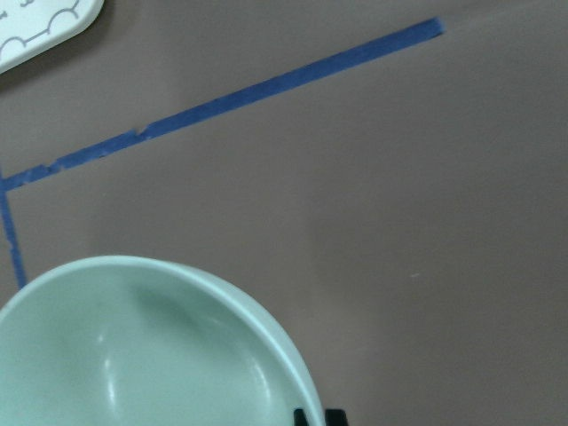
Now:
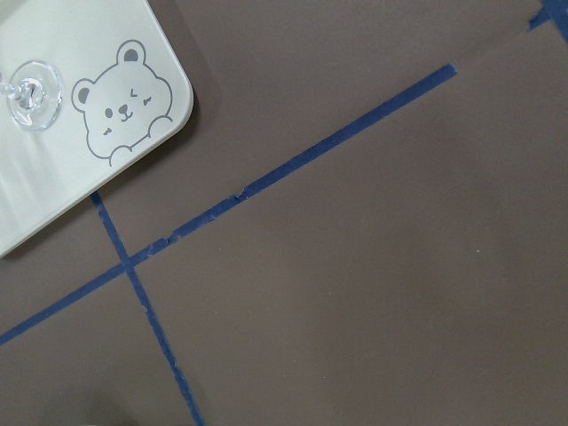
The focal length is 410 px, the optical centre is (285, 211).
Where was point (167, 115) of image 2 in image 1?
[73, 9]
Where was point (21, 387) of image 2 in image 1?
out of view
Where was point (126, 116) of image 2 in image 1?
[26, 1]
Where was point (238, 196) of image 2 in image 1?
[139, 133]
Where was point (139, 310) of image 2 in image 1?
[4, 245]
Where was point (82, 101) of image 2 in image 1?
out of view
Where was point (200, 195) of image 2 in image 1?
[95, 122]
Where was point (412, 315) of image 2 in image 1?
[311, 331]
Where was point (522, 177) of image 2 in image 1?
[489, 192]
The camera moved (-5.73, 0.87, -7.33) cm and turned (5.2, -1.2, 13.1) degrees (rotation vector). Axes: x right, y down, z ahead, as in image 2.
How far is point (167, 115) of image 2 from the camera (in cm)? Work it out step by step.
Match in image 1: (73, 9)
Lens distortion: small
Without the rotation = (73, 9) rotated by (-5.2, 1.2, -13.1) degrees = (56, 104)
Parallax in x = 56 - 167 = -111 px
Pixels from centre = 56 - 285 = -229 px
Depth = (focal length * move right - pixels from centre * move ahead) / parallax = (410 * (-5.73) - (-229) * (-7.33)) / (-111) = (-2349.3 - 1678.57) / (-111) = -4027.87 / (-111) = 36.3 cm
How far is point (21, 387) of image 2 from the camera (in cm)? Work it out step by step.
Match in image 1: out of view, so can't triangulate
Depth ~ 43.3 cm
